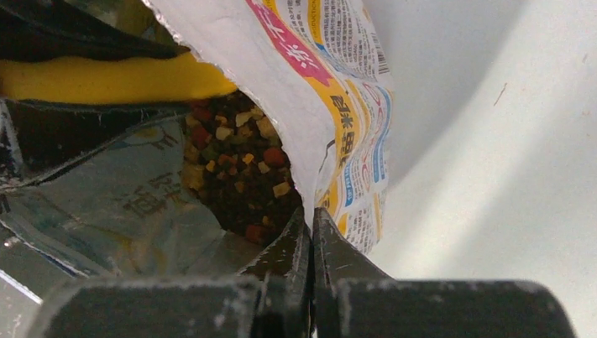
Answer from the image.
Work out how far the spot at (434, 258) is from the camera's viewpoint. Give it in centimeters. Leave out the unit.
39.1
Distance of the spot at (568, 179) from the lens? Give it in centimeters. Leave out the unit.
35.2
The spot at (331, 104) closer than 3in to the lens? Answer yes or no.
No.
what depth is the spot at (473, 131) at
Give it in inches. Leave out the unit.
14.6
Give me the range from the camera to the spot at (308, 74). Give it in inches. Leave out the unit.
6.0
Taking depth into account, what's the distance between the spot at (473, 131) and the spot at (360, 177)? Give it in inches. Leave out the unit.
9.2
